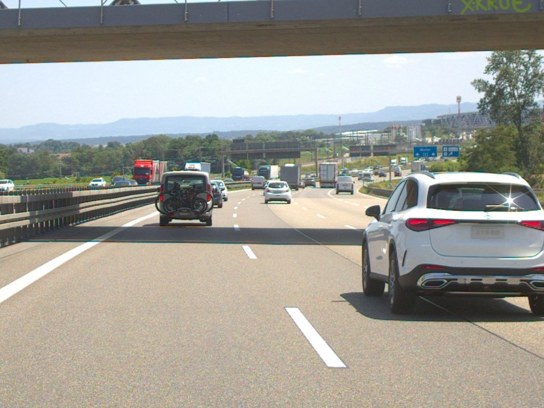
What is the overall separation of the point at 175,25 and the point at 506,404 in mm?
31387

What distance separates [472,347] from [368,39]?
107 ft

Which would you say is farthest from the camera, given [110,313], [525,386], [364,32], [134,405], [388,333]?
[364,32]

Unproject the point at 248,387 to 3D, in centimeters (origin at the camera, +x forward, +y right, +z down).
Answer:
(1174, -17, 134)

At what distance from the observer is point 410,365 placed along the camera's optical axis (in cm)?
1337

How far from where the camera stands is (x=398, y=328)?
54.3 feet

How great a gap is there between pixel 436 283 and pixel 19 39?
1144 inches

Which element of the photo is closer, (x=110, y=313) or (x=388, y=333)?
(x=388, y=333)

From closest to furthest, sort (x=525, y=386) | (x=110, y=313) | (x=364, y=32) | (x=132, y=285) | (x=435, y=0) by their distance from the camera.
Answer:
1. (x=525, y=386)
2. (x=110, y=313)
3. (x=132, y=285)
4. (x=435, y=0)
5. (x=364, y=32)

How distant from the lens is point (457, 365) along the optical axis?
13.3 meters

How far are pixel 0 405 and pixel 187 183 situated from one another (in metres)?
40.1

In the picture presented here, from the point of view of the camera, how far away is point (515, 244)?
53.1ft

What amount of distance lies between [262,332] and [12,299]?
4.51 metres

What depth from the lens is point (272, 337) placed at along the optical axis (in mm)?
15402

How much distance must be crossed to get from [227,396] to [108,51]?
131 ft

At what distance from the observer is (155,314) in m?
17.9

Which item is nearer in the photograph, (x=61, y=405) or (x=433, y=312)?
(x=61, y=405)

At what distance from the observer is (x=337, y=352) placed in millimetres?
14164

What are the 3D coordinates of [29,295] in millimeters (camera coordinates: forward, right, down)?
(20190, -3084, 1162)

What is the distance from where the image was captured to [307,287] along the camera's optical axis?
2263 centimetres

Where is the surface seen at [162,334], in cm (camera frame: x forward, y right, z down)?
(1545, -106, 125)

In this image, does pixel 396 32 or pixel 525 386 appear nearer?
pixel 525 386

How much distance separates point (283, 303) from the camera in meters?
19.6
